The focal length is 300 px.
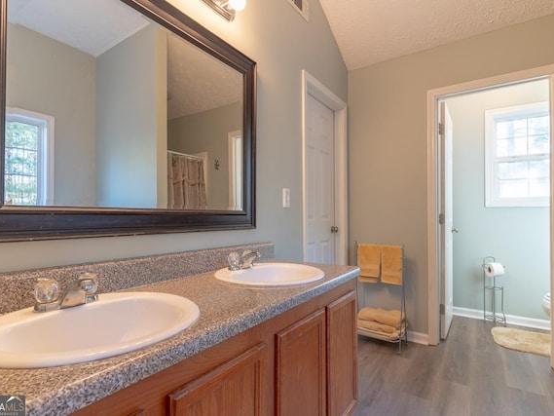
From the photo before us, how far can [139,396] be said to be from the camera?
0.53m

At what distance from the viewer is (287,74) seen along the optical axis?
1.90 metres

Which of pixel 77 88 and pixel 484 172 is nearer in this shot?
pixel 77 88

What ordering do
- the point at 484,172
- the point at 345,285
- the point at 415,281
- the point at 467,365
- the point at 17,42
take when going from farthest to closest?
the point at 484,172
the point at 415,281
the point at 467,365
the point at 345,285
the point at 17,42

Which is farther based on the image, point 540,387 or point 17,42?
point 540,387

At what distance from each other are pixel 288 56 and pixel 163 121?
43.2 inches

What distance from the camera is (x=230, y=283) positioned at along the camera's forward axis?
1056mm

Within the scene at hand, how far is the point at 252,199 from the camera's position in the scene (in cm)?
157

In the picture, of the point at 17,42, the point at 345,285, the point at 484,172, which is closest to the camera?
the point at 17,42

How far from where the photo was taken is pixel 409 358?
7.29ft

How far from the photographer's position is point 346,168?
2744 mm

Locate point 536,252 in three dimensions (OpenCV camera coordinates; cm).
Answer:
(248, 43, 290)

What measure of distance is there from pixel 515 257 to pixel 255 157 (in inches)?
115

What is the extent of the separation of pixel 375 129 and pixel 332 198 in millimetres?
718

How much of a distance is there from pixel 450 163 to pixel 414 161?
1.82 ft

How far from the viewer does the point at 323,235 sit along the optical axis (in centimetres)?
253

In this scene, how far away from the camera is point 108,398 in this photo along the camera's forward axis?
0.48 metres

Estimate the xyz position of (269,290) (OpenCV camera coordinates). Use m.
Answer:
(-0.03, 0.27, 0.99)

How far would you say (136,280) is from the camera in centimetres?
98

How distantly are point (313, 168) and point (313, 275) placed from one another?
1278 mm

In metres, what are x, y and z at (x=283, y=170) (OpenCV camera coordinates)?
(0.04, -0.23, 1.85)

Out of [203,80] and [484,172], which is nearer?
[203,80]

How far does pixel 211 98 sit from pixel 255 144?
0.32m
